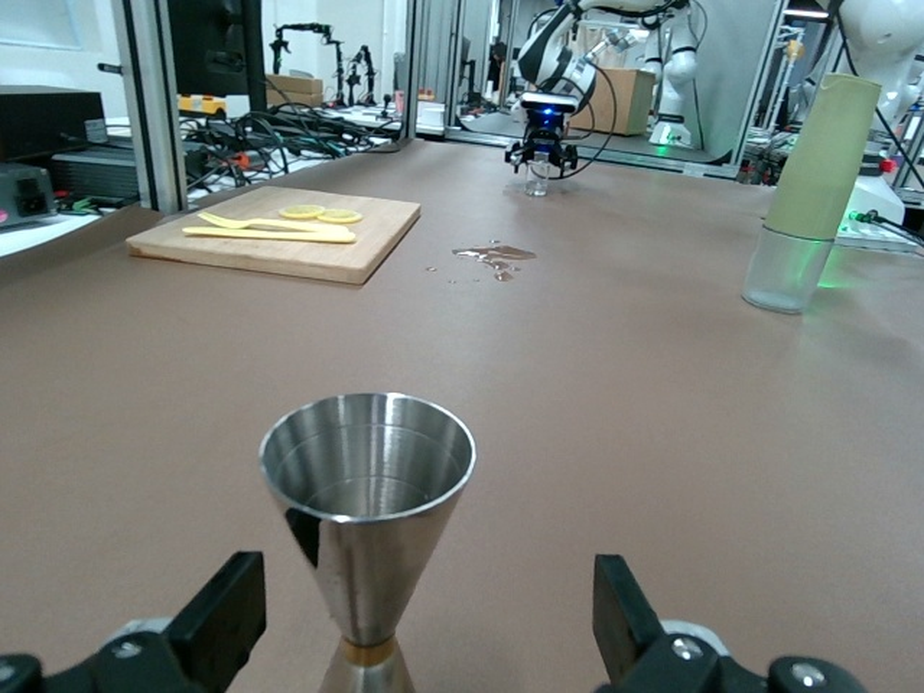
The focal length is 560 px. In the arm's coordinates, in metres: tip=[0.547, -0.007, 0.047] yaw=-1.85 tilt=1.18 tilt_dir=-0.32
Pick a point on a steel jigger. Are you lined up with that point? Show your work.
Steel jigger: pixel (368, 506)
Spot straight below the gripper: (432, 564)
Error right in the picture ≈ -0.018 m
Error up in the picture ≈ -0.006 m (measured parallel to the ground, though from here the point appears above the landing spot)
Picture right, in the arm's axes = (cos(yaw), sin(yaw)) = (cos(-1.85), sin(-1.85)) = (-0.276, -0.961)
Picture up, in the arm's axes = (-sin(yaw), cos(yaw)) = (0.961, -0.276)
Move = error right × picture right + error up × picture up = -0.018 × (-0.276, -0.961) + (-0.006) × (0.961, -0.276) = (-0.001, 0.019) m
Target = tip + move = (0.547, -0.007) + (-0.001, 0.019) = (0.546, 0.012) m
Length of the move = √((-0.001)² + 0.019²) = 0.019 m
Lined up (within 0.02 m)? 0.019 < 0.02, so yes
